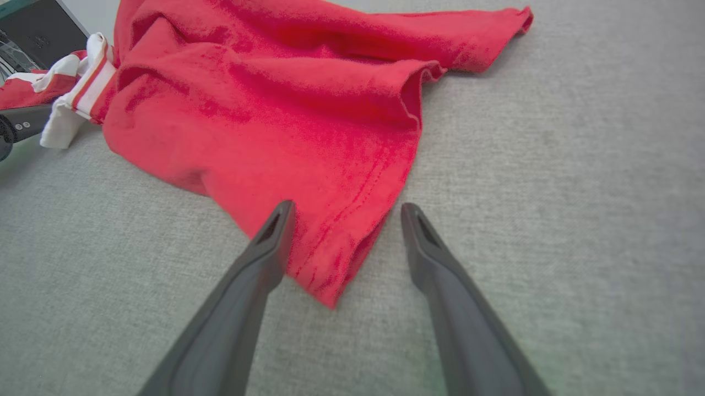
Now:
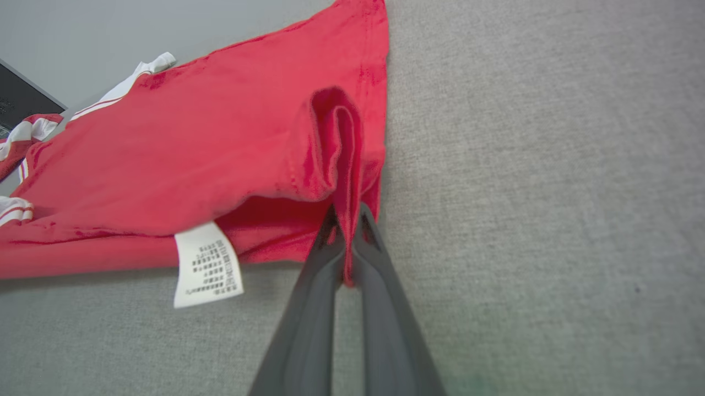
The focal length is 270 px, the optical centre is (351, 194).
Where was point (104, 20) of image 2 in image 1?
out of view
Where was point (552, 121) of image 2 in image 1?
out of view
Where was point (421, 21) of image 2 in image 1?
[638, 40]
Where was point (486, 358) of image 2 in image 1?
out of view
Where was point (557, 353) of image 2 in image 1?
out of view
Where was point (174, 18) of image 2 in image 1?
out of view
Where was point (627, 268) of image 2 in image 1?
out of view
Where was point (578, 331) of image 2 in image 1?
out of view
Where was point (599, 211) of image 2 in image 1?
out of view
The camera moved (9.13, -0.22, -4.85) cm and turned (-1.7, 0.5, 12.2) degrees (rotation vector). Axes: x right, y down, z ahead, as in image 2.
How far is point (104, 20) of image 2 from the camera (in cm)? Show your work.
In image 1: out of view, so can't triangulate
Estimated depth ≈ 64.1 cm
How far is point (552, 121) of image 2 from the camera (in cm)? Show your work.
In image 1: out of view, so can't triangulate
Estimated depth ≈ 11.9 cm
